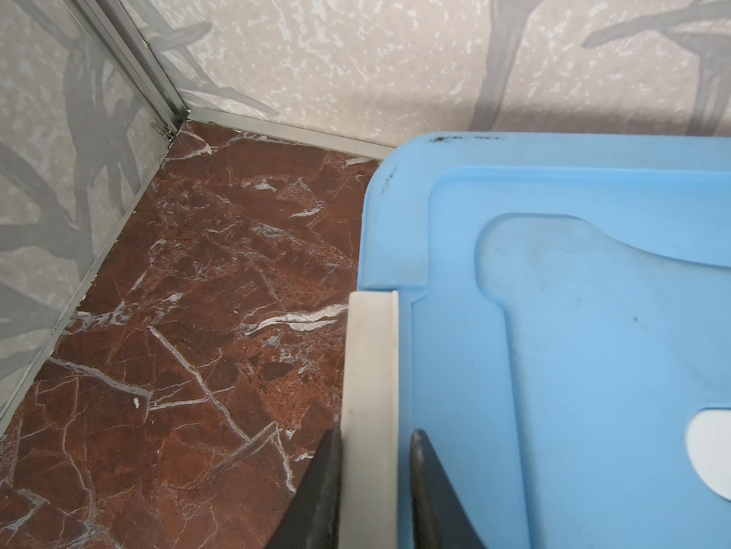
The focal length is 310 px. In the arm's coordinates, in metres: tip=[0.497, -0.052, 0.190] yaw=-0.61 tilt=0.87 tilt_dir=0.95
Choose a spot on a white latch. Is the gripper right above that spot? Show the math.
White latch: pixel (372, 356)
Going straight down, the gripper lands at: (374, 451)
Gap right in the picture ≈ 0.000 m
Gap up in the picture ≈ 0.027 m
Picture right, in the arm's axes = (cos(yaw), sin(yaw)) = (cos(-0.61), sin(-0.61)) = (0.820, -0.573)
Picture up, in the arm's axes = (-sin(yaw), cos(yaw)) = (0.573, 0.820)
Move = gap right × picture right + gap up × picture up = 0.000 × (0.820, -0.573) + 0.027 × (0.573, 0.820) = (0.015, 0.022) m
Target = tip + move = (0.497, -0.052) + (0.015, 0.022) = (0.512, -0.030) m
Length of the move = √(0.015² + 0.022²) = 0.027 m
Lined up (within 0.02 m)? 0.027 ≥ 0.02, so no
